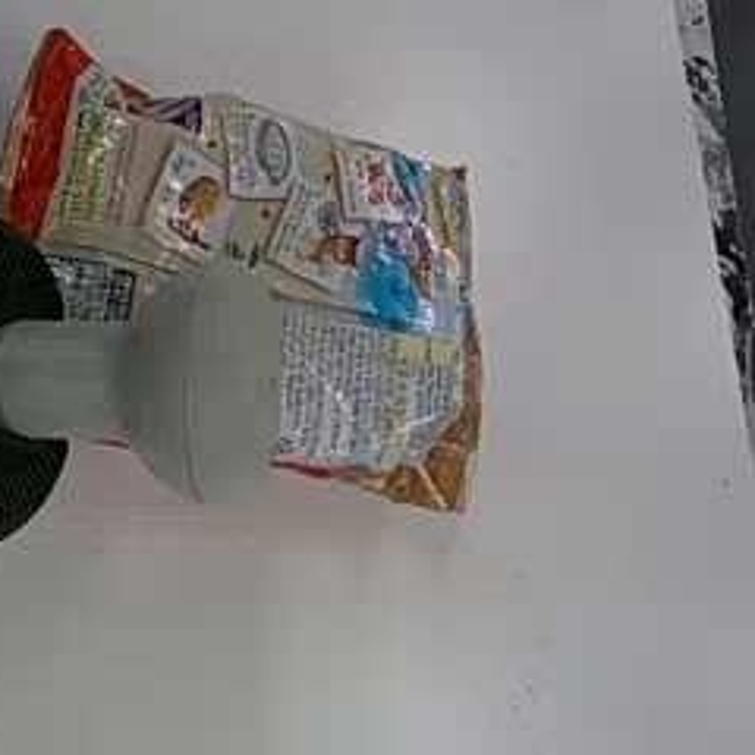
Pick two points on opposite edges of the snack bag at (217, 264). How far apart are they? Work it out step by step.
Real span: about 20.2 cm
Endpoints: (1, 190), (479, 355)
Span in the image = sqrt((479 - 1)^2 + (355 - 190)^2) = 506 px
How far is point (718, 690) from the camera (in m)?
0.390
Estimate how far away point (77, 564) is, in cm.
25.5
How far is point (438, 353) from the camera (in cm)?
28.3
